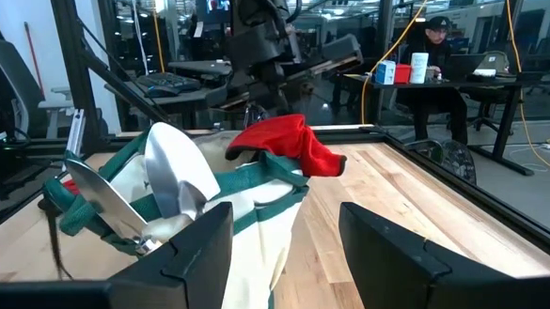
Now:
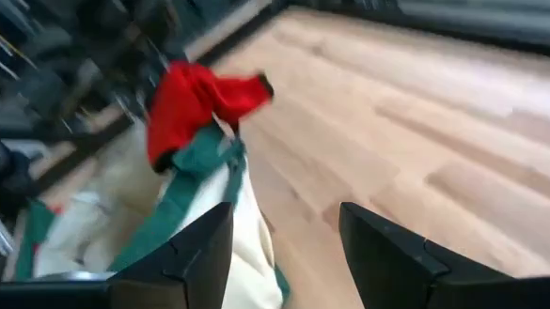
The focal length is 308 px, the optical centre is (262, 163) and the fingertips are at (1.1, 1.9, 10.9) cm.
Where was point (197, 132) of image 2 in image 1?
[282, 156]
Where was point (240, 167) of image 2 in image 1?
[300, 194]
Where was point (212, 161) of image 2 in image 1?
[286, 174]
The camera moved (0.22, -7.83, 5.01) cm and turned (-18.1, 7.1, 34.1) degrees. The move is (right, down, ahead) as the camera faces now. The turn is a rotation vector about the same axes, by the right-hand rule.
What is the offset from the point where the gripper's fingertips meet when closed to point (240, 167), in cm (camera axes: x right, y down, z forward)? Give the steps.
Same point in image 1: (300, 194)
Lens distortion: small
Without the rotation = (300, 194) rotated by (18.1, -7.1, -34.1) degrees = (246, 85)
Shift in y = 85 − 167 = -82 px
Pixels from centre = 85 − 163 = -78 px
Depth = (focal length × move down − pixels from centre × move ahead) ÷ shift = (308 × (-7.83) − (-78) × 5.01) ÷ (-82) = (-2411.64 − (-390.78)) ÷ (-82) = -2020.86 ÷ (-82) = 24.6 cm
Right of the camera = (x − centre x) × depth ÷ focal length = (240 − 262) × 24.6 ÷ 308 = -1.8 cm
Down from the camera = (y − centre y) × depth ÷ focal length = (167 − 163) × 24.6 ÷ 308 = 0.3 cm
From the fingertips = (right, down, depth) − fingertips = (-1.8, 0.3, 24.6) − (1.1, 1.9, 10.9) = (-2.9, -1.6, 13.7) cm
Would the fingertips close on that exact spot? no
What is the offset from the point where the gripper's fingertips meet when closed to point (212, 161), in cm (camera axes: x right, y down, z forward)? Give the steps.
Same point in image 1: (286, 174)
Lens distortion: small
Without the rotation = (286, 174) rotated by (18.1, -7.1, -34.1) degrees = (223, 75)
Shift in y = 75 − 161 = -86 px
Pixels from centre = 75 − 163 = -88 px
Depth = (focal length × move down − pixels from centre × move ahead) ÷ shift = (308 × (-7.83) − (-88) × 5.01) ÷ (-86) = (-2411.64 − (-440.88)) ÷ (-86) = -1970.76 ÷ (-86) = 22.9 cm
Right of the camera = (x − centre x) × depth ÷ focal length = (212 − 262) × 22.9 ÷ 308 = -3.7 cm
Down from the camera = (y − centre y) × depth ÷ focal length = (161 − 163) × 22.9 ÷ 308 = -0.1 cm
From the fingertips = (right, down, depth) − fingertips = (-3.7, -0.1, 22.9) − (1.1, 1.9, 10.9) = (-4.8, -2.0, 12.0) cm
Would the fingertips close on that exact spot? no
